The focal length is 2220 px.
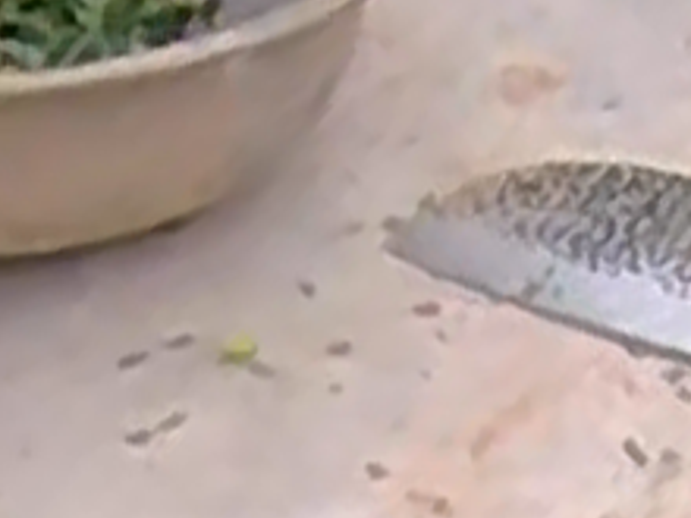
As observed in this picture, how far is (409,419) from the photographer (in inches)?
28.43

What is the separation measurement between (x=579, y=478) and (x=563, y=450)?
0.60 inches

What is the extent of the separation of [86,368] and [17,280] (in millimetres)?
52

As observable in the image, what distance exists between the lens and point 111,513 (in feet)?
2.253

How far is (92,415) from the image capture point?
725 millimetres

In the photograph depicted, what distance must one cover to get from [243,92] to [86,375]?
0.109m

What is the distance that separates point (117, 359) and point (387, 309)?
95mm

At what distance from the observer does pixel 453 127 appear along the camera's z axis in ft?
2.833

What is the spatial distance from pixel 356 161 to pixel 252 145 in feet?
0.302

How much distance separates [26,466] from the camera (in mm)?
708

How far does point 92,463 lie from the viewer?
2.313ft

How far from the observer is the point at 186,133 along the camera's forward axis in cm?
72.0

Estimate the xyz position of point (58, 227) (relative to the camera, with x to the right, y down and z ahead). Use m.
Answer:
(-0.095, -0.010, 0.729)

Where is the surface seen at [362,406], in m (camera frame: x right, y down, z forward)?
(0.006, 0.048, 0.729)

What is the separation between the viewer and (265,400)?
73.1cm

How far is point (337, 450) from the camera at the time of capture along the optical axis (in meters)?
0.713

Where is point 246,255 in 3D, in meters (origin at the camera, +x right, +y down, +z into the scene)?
(-0.035, -0.001, 0.789)
